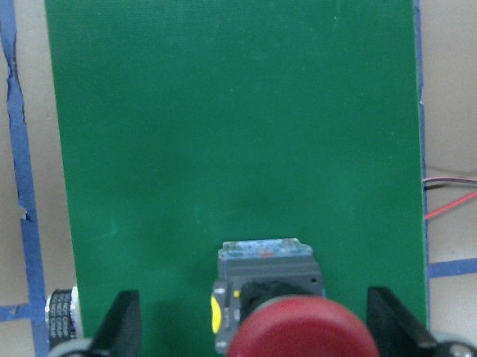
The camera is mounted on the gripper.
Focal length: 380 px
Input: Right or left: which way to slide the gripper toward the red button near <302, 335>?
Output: Easy: right.
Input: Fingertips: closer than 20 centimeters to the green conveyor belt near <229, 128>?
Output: yes
